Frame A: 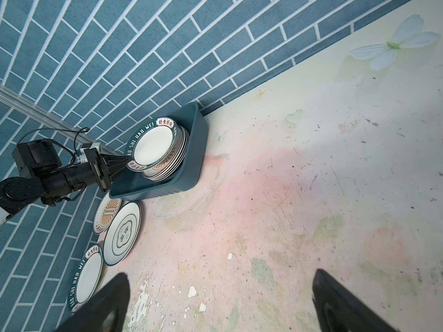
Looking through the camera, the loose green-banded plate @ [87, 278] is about 572 mm away.
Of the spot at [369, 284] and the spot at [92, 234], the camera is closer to the spot at [369, 284].
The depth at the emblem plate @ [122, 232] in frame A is 578 mm.
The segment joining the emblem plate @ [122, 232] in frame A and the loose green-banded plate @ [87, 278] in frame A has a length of 176 mm.
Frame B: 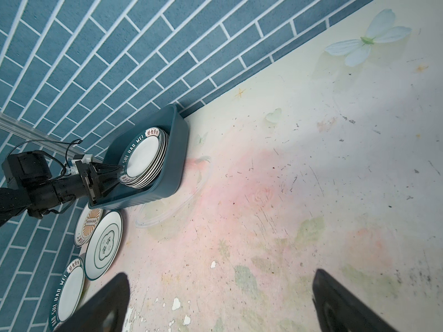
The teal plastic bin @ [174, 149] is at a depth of 455 mm.
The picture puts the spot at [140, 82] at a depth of 522 mm.
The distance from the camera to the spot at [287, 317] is 235 mm.
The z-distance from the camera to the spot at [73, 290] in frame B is 539 mm.
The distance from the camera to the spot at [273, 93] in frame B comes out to 419 mm.
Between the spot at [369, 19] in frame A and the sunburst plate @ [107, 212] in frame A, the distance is 921 mm.
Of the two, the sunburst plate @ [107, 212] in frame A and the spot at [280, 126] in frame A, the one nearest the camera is the spot at [280, 126] in frame A.
